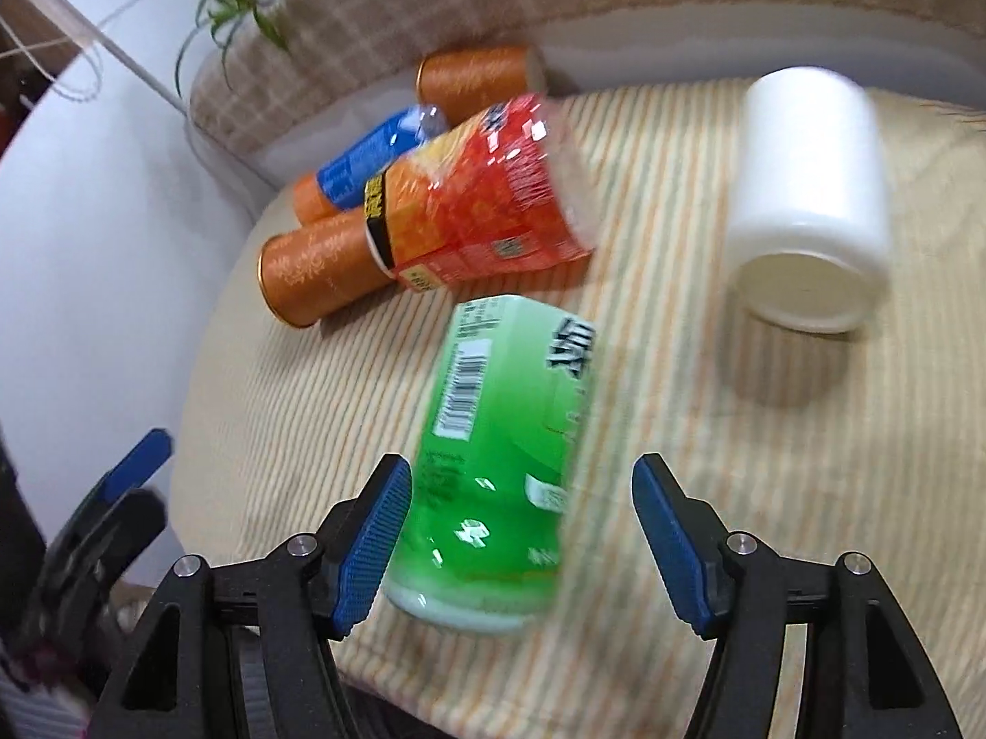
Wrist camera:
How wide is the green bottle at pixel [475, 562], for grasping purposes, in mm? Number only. 50
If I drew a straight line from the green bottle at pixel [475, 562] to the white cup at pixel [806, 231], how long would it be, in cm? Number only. 14.3
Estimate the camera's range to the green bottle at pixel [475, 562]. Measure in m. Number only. 0.118
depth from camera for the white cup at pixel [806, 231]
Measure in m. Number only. 0.103
